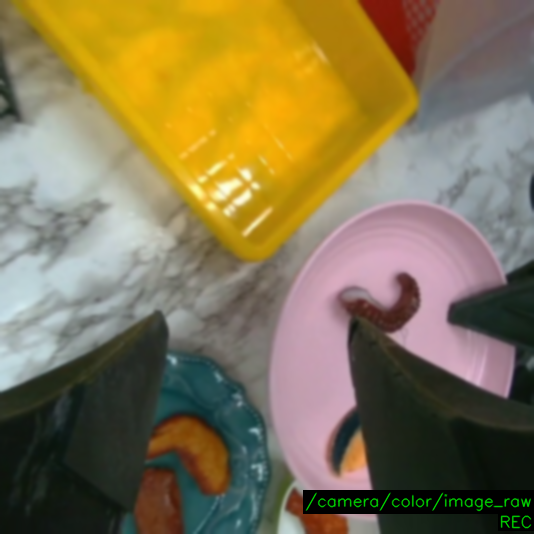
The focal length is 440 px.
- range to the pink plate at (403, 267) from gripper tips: 17 cm
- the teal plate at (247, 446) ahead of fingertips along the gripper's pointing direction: 4 cm
